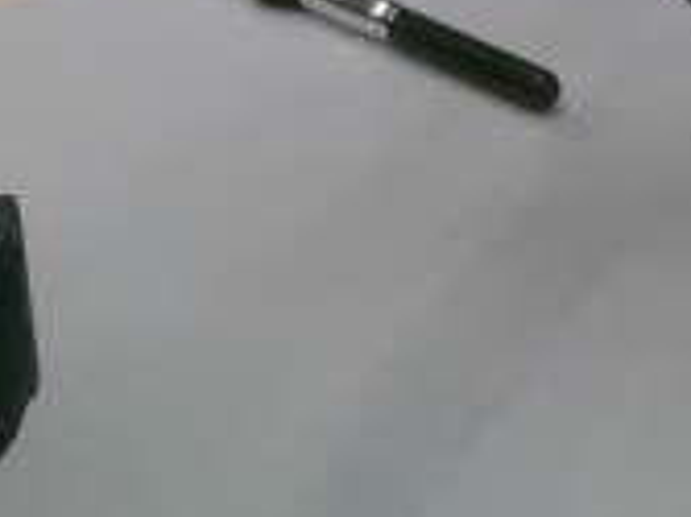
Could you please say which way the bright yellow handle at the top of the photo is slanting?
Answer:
The handle is actually black or very dark rather than yellow, and it slants down towards the right.
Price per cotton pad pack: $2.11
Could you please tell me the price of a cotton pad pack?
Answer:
$2.11
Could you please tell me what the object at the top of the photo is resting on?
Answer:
It is resting on a plain, pale grey or white surface.
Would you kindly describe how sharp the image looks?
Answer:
The image looks rather soft and slightly blurry, with little fine detail.
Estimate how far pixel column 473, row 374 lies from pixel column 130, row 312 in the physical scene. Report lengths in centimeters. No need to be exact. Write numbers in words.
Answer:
Ten centimetres.
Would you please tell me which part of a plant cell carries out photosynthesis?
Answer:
Photosynthesis is carried out in the chloroplasts.
